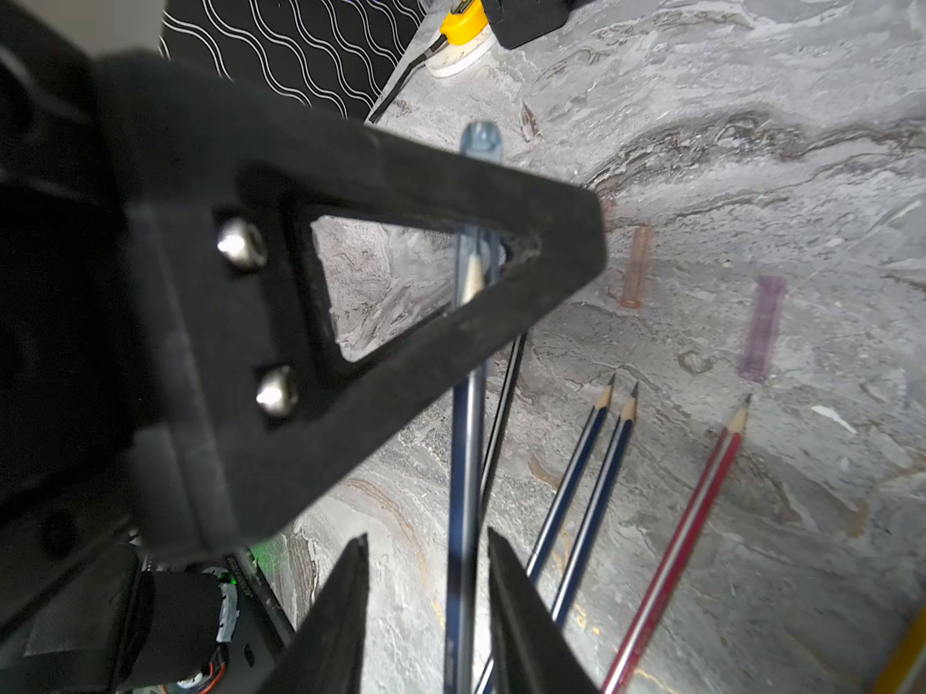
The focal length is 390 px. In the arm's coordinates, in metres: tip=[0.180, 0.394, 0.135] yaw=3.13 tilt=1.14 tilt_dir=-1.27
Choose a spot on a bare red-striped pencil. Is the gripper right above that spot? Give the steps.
Bare red-striped pencil: pixel (669, 569)
Spot straight below the gripper: (432, 561)
Gap right in the picture ≈ 0.039 m
Gap up in the picture ≈ 0.005 m, after correcting for the viewing angle (in raw pixels, the point is below the landing spot)
Picture right, in the arm's axes = (cos(yaw), sin(yaw)) = (cos(3.13), sin(3.13)) = (-1.000, 0.012)
Picture up, in the arm's axes = (-sin(yaw), cos(yaw)) = (-0.012, -1.000)
Move = gap right × picture right + gap up × picture up = 0.039 × (-1.000, 0.012) + 0.005 × (-0.012, -1.000) = (-0.039, -0.005) m
Goal = tip + move = (0.180, 0.394) + (-0.039, -0.005) = (0.141, 0.389) m
Length of the move = √((-0.039)² + (-0.005)²) = 0.039 m
Lined up (within 0.02 m)? 0.039 ≥ 0.02, so no
